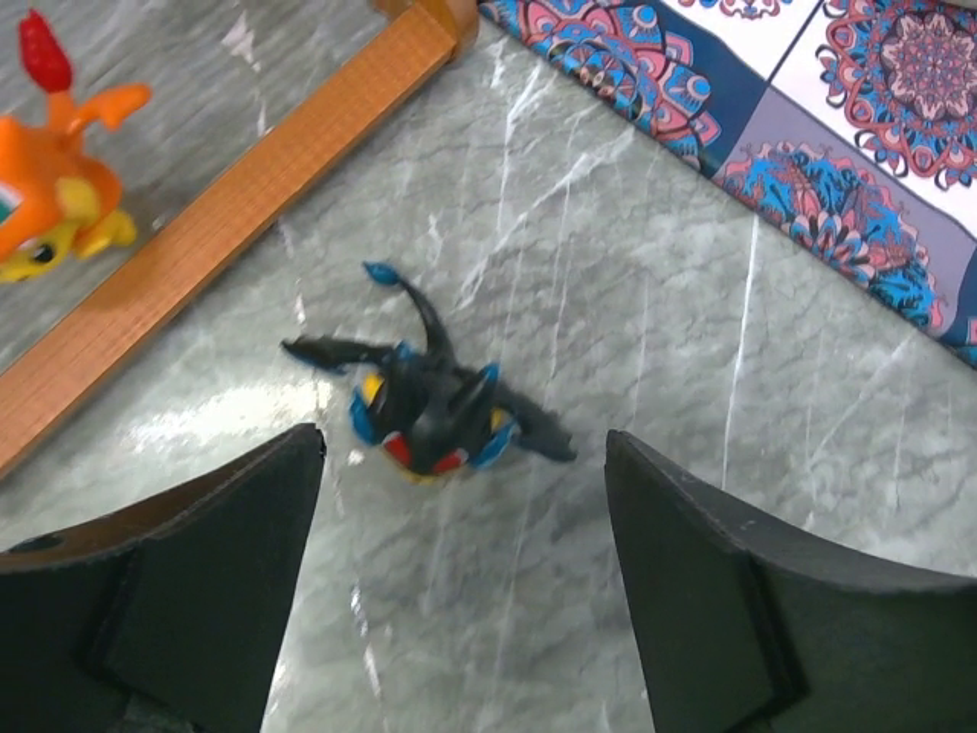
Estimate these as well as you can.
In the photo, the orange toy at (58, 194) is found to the left of the gripper.
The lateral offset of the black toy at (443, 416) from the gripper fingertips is 0.2 in left.
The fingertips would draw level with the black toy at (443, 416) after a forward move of 0.4 in.
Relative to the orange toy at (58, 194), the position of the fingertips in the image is lower.
